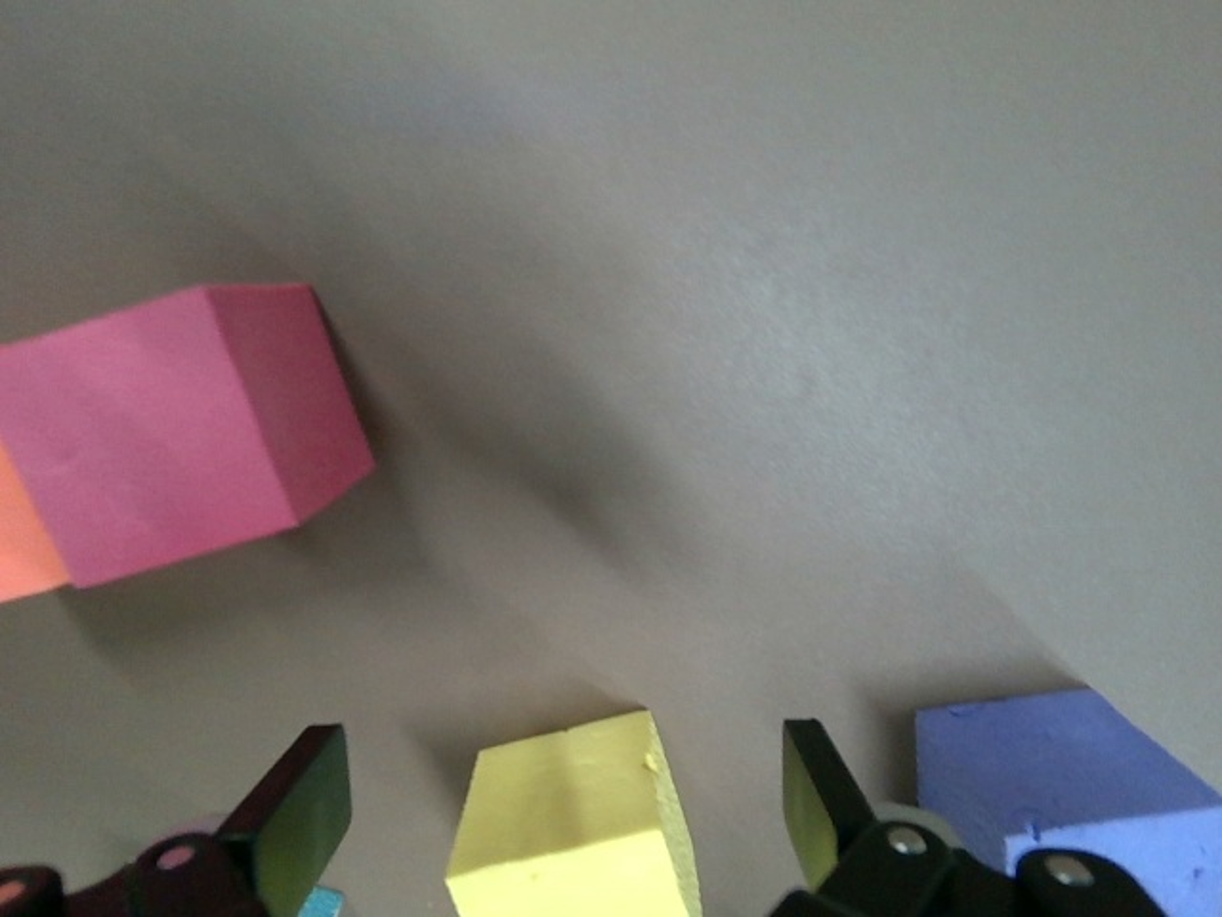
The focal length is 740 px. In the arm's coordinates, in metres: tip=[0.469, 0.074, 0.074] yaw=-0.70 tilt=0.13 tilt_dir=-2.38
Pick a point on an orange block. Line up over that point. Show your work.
Orange block: at (31, 564)
Spot straight below the gripper: (583, 585)
Error right in the picture ≈ -0.131 m
Error up in the picture ≈ 0.032 m
Picture right, in the arm's axes = (cos(yaw), sin(yaw)) = (cos(-0.70), sin(-0.70)) = (0.765, -0.644)
Picture up, in the arm's axes = (-sin(yaw), cos(yaw)) = (0.644, 0.765)
Move = error right · picture right + error up · picture up = -0.131 · (0.765, -0.644) + 0.032 · (0.644, 0.765) = (-0.080, 0.109) m
Target = tip + move = (0.469, 0.074) + (-0.080, 0.109) = (0.389, 0.183) m
Length of the move = √((-0.080)² + 0.109²) = 0.135 m
Lined up already (within 0.02 m)? 0.135 ≥ 0.02, so no
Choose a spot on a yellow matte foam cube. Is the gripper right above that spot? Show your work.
Yellow matte foam cube: at (575, 830)
Spot straight below the gripper: (583, 585)
Error right in the picture ≈ -0.002 m
Error up in the picture ≈ -0.051 m
Picture right, in the arm's axes = (cos(yaw), sin(yaw)) = (cos(-0.70), sin(-0.70)) = (0.765, -0.644)
Picture up, in the arm's axes = (-sin(yaw), cos(yaw)) = (0.644, 0.765)
Move = error right · picture right + error up · picture up = -0.002 · (0.765, -0.644) + (-0.051) · (0.644, 0.765) = (-0.034, -0.038) m
Target = tip + move = (0.469, 0.074) + (-0.034, -0.038) = (0.435, 0.036) m
Length of the move = √((-0.034)² + (-0.038)²) = 0.051 m
Lined up (within 0.02 m)? 0.051 ≥ 0.02, so no
